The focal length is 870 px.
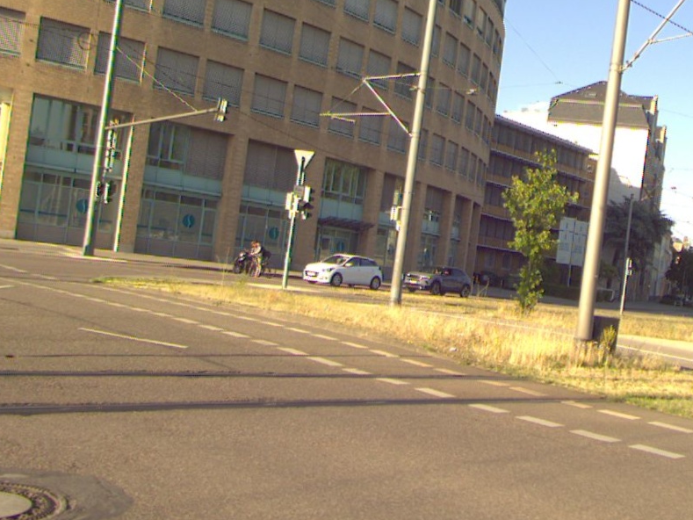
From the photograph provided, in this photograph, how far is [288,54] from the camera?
164 feet

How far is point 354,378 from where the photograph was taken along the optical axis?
10.5 m

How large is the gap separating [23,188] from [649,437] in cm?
4004

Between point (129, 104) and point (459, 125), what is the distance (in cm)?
2766

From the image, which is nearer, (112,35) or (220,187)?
(112,35)

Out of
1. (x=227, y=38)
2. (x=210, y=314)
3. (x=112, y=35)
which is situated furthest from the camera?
(x=227, y=38)

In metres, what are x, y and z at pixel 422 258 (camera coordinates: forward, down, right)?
(63.26, -0.07, 5.60)

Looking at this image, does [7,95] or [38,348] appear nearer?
[38,348]

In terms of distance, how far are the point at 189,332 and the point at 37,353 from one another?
132 inches

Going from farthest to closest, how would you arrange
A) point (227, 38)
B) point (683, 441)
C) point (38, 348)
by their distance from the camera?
point (227, 38)
point (38, 348)
point (683, 441)

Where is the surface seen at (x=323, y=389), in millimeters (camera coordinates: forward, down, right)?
(9524, 1353, -222)

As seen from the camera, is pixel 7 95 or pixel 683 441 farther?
pixel 7 95

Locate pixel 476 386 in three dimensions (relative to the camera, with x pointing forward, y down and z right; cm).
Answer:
(1109, 158, 169)

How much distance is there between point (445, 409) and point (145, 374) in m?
3.13

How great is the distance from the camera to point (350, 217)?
2185 inches

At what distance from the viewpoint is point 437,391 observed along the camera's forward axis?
33.9 ft

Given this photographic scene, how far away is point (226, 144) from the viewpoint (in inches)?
1917

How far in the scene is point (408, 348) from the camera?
46.5ft

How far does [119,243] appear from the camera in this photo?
4539cm

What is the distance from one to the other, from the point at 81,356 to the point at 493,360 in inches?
272

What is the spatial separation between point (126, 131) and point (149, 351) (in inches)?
1455

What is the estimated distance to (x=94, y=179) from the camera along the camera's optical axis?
132 ft

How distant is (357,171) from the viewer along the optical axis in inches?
2188
